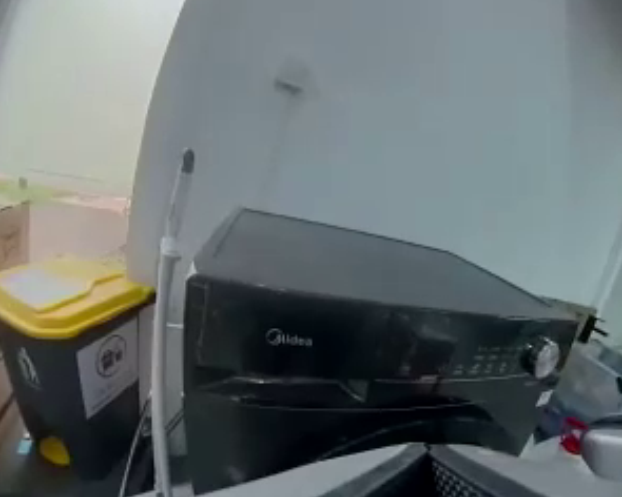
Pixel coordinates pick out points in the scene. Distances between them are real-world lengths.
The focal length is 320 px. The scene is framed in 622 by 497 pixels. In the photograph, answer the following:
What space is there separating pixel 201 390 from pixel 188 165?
0.358 metres

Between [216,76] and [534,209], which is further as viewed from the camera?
[534,209]

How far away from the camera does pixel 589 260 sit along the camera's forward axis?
1.321 meters

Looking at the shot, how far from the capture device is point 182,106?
0.927 m

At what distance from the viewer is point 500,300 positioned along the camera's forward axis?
43.3 centimetres

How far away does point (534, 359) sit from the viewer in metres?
0.372

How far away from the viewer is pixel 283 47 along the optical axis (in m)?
0.927

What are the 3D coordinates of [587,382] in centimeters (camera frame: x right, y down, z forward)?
(131.1, 64.9, 106.8)

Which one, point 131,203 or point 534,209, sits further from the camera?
point 534,209

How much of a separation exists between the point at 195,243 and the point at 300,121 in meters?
0.483

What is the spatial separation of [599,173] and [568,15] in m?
0.813

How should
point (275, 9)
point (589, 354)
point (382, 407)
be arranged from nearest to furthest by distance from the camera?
point (382, 407) → point (275, 9) → point (589, 354)

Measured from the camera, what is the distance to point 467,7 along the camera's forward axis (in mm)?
942

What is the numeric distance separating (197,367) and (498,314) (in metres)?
0.364

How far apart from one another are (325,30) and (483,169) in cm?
74.2

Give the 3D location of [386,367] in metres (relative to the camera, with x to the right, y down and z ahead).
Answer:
(0.082, 0.136, 0.341)

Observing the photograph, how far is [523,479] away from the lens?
60mm

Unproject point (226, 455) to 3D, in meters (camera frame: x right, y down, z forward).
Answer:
(-0.116, 0.244, 0.352)

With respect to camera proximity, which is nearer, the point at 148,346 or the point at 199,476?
the point at 199,476

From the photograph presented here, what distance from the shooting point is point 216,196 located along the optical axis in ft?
3.272

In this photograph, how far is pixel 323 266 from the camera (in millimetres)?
424

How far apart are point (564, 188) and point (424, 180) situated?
2.533 feet

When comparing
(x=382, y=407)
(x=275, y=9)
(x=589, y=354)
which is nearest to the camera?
(x=382, y=407)
